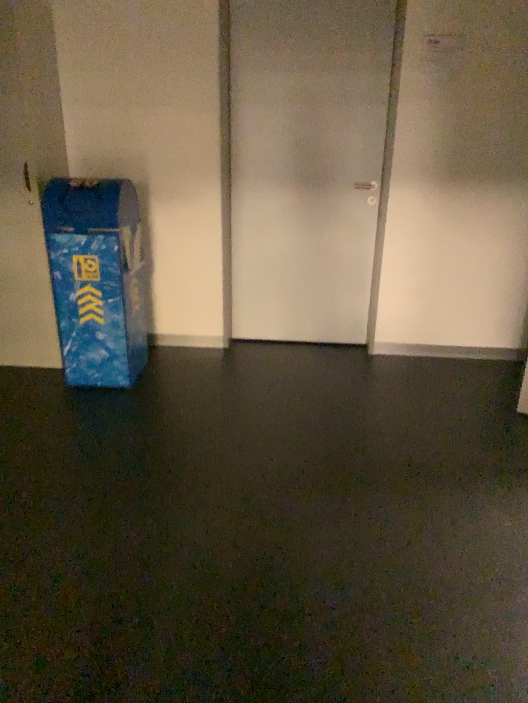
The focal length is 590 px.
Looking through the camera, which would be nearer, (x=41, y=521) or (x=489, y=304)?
(x=41, y=521)

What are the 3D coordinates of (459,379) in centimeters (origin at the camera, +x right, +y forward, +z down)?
(113, 339, 20)

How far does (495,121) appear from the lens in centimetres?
317

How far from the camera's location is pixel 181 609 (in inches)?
71.3

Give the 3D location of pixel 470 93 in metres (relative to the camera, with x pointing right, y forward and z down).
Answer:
(1.10, 3.13, -1.33)

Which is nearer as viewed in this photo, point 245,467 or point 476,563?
point 476,563

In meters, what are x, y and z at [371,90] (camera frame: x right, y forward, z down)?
(0.60, 3.27, -1.41)

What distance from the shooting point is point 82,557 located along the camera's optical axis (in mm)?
2020

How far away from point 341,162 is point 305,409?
1.47m

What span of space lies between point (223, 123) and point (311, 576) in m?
2.55

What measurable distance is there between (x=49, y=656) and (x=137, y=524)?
59cm

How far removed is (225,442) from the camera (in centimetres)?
275

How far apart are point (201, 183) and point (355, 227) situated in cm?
96

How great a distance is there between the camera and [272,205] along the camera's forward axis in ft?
11.7

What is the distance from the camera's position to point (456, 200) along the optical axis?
3346 mm

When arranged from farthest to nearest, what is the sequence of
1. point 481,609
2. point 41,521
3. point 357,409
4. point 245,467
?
1. point 357,409
2. point 245,467
3. point 41,521
4. point 481,609

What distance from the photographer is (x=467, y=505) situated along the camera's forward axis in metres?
2.33

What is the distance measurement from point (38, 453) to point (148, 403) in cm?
64

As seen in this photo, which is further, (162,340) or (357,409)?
(162,340)

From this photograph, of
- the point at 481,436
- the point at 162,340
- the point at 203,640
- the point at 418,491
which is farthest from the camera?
the point at 162,340

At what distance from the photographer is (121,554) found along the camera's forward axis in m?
2.03

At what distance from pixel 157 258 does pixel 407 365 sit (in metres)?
1.66

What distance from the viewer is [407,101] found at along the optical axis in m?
3.16
